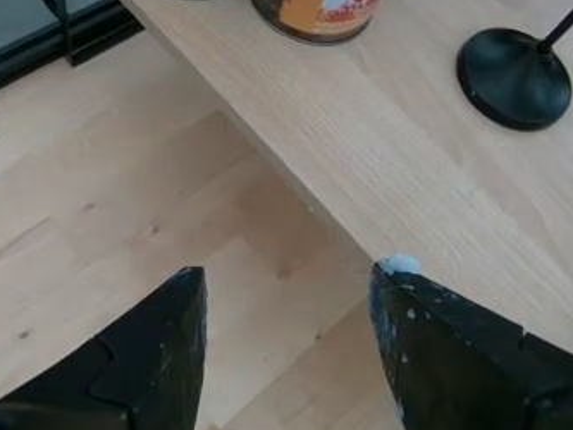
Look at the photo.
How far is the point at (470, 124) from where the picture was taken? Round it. Roughly 0.32 meters.
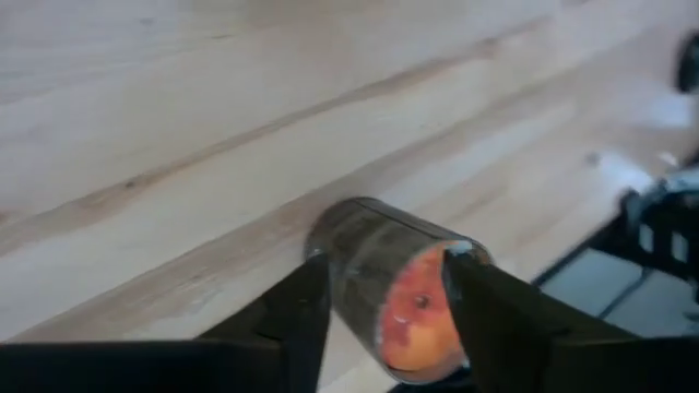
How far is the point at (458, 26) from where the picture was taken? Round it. Roughly 0.24 meters.
